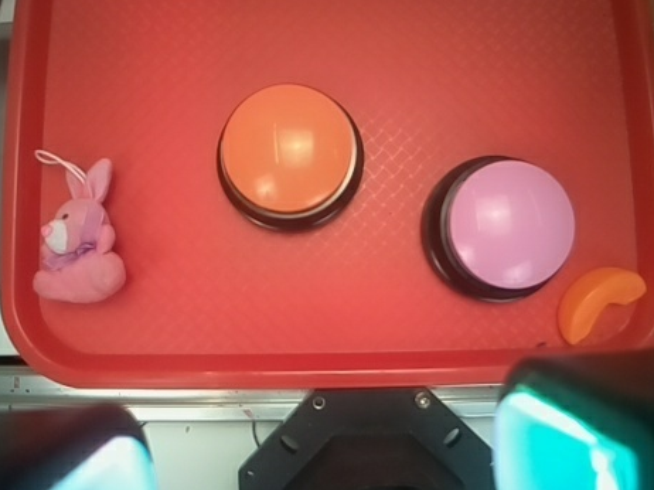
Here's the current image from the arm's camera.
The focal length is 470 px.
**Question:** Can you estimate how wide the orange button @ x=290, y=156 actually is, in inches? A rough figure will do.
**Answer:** roughly 3 inches

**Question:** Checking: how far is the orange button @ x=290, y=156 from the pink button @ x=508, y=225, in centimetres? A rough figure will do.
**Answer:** roughly 12 centimetres

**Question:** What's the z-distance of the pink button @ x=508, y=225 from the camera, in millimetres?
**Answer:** roughly 251 millimetres

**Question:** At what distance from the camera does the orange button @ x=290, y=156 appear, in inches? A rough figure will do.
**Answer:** roughly 10 inches

